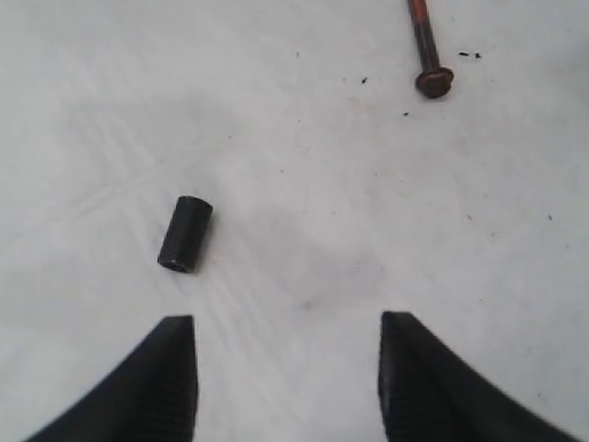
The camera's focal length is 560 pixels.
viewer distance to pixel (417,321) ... 11.1 cm.
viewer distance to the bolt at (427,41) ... 31.5 cm.
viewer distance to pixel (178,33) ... 30.6 cm.
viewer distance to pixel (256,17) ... 31.6 cm.
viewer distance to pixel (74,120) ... 28.3 cm.
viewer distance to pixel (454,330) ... 27.6 cm.
